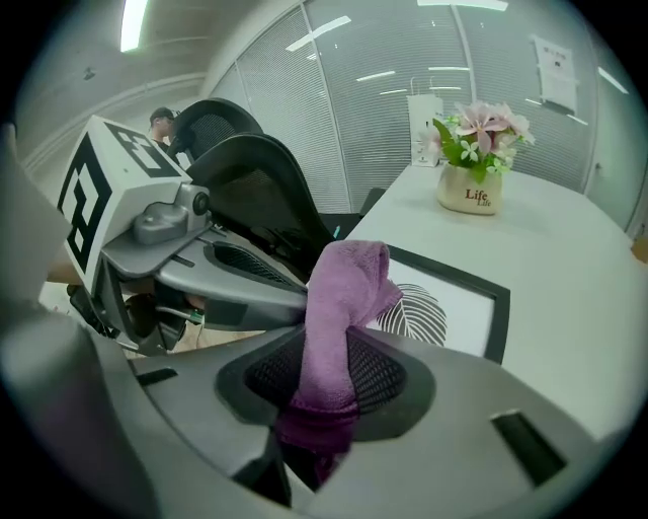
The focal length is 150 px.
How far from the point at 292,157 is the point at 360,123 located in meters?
1.336

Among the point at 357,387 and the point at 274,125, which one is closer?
the point at 357,387

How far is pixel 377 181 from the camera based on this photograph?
1.329m

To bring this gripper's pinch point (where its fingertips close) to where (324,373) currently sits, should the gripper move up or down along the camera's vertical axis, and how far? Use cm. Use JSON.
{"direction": "down", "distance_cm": 2.5}

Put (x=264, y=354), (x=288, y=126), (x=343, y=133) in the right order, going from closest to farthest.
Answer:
1. (x=264, y=354)
2. (x=343, y=133)
3. (x=288, y=126)

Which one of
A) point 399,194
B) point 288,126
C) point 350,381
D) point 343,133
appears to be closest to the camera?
point 350,381

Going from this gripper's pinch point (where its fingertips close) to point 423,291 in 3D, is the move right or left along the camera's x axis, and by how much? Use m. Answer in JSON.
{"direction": "right", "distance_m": 0.097}

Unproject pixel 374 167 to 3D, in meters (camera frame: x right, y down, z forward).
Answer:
(0.443, -0.807, 1.258)

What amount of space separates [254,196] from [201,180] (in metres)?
0.107

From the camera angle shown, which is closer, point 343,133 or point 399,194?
point 399,194

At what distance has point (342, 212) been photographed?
174.5 centimetres

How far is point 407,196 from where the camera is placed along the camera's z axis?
309mm

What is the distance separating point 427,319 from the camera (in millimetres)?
106

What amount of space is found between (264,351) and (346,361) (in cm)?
5.8

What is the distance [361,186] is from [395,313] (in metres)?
1.550

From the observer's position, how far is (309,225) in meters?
0.344

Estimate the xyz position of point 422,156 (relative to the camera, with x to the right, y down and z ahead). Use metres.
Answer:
(0.387, -0.396, 0.487)

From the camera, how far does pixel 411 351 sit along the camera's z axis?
2.49 inches

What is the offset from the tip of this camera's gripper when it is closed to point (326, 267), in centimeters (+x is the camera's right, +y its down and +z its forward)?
(0.8, -4.4, 2.0)

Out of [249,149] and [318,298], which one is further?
[249,149]

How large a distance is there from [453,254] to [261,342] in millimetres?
212

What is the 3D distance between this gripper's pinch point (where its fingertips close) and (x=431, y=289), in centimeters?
10.9

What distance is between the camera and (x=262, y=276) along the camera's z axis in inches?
4.49

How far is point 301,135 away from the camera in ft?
4.421

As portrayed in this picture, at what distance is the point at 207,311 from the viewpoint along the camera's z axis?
7.4 cm

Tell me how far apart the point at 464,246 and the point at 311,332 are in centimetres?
20.9

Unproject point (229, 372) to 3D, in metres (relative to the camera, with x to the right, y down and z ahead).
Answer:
(-0.039, 0.048, 0.047)
